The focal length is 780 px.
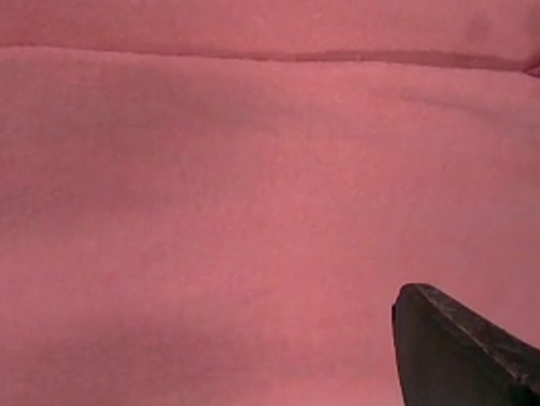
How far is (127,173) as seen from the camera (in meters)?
0.197

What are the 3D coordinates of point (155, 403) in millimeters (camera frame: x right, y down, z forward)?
(-33, 58, 221)

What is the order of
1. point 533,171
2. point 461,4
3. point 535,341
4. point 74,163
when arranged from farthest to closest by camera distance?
point 535,341, point 533,171, point 461,4, point 74,163

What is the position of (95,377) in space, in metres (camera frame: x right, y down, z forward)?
(-0.048, 0.048, 0.211)

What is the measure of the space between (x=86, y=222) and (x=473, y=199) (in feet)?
0.380

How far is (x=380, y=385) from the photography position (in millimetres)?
250

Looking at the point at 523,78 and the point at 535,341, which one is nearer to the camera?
the point at 523,78

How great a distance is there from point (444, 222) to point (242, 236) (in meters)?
0.064

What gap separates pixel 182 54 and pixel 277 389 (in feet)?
0.346

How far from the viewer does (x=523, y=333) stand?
265mm

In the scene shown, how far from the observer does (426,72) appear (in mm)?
218

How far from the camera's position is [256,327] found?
0.225 metres

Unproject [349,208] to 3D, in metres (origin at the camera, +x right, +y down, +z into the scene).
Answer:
(0.022, 0.002, 0.223)

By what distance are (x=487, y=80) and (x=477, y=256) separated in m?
0.056

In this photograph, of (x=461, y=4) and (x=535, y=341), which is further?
(x=535, y=341)

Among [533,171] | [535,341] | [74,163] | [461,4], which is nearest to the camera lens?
[74,163]

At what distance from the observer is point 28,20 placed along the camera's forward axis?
176 millimetres

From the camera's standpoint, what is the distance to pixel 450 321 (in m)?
0.120

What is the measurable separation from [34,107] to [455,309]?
11.0 cm

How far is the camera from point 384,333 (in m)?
0.243

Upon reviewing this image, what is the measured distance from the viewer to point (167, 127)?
0.647 ft

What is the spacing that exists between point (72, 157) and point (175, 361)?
67mm
